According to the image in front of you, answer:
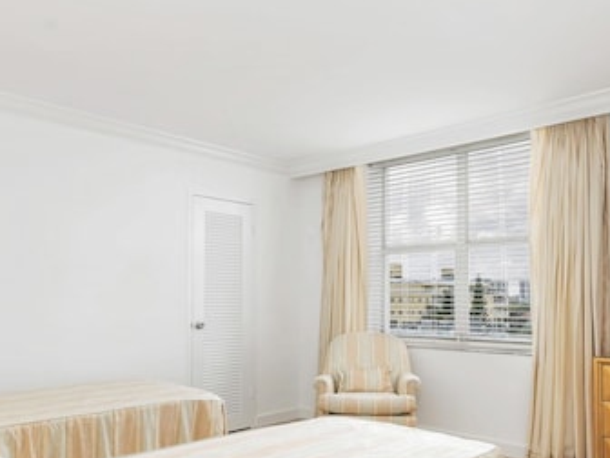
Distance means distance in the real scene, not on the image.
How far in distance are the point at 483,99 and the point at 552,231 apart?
3.51 feet

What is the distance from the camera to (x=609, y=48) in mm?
3106

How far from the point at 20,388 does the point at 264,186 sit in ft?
9.18

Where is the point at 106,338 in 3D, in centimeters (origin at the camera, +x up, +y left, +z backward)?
(-87, 153, -465)

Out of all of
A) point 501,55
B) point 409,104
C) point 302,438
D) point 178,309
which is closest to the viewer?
point 302,438

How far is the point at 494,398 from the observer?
4.37 meters

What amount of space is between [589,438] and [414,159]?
9.12 ft

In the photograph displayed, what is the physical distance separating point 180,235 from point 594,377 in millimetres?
3526

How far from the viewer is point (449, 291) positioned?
4.89m

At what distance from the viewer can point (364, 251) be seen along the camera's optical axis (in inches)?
213

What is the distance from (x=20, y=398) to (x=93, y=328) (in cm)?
92

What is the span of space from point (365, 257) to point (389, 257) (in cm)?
23

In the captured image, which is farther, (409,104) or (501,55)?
(409,104)

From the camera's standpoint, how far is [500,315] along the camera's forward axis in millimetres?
4501

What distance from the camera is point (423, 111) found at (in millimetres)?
4307

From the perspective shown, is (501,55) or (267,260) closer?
(501,55)

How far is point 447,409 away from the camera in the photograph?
15.3 feet

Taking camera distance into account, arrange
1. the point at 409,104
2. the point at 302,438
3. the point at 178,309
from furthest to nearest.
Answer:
the point at 178,309
the point at 409,104
the point at 302,438

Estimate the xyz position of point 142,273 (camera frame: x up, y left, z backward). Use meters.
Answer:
(-0.39, 1.31, -4.93)

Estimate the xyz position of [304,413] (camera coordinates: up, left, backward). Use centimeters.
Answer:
(-192, 0, -585)

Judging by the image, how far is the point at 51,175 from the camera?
14.8 ft

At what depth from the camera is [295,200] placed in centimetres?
618
